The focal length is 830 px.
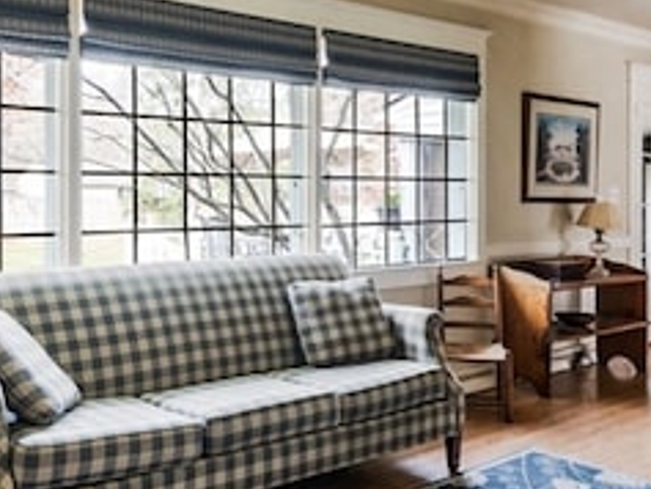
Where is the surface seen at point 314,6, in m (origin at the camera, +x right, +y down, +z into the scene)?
(-0.05, -1.20, 4.16)

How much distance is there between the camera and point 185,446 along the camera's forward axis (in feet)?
8.63

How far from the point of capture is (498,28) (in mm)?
5158

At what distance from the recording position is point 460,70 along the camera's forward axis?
4819mm

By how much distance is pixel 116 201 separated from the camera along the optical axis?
141 inches

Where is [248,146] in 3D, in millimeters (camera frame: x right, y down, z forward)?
(-371, -477, 4050)

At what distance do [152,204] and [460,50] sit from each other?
7.10 ft

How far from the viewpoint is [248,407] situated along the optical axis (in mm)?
2822

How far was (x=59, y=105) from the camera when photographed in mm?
3328

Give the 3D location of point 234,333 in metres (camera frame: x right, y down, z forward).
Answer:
(-0.37, 0.36, 3.42)

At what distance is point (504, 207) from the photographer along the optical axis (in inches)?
206

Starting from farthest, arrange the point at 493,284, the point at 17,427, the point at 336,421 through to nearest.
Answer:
the point at 493,284 → the point at 336,421 → the point at 17,427

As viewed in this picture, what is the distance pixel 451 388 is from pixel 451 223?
180cm

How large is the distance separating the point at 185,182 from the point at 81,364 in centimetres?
111

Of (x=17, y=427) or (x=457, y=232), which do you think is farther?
(x=457, y=232)

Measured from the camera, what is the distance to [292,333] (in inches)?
140

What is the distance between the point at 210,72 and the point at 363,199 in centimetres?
122

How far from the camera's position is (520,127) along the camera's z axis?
531cm

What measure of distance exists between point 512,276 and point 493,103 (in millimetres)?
1115

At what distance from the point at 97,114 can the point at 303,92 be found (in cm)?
114

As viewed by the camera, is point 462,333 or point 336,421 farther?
point 462,333

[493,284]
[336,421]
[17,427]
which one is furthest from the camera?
[493,284]
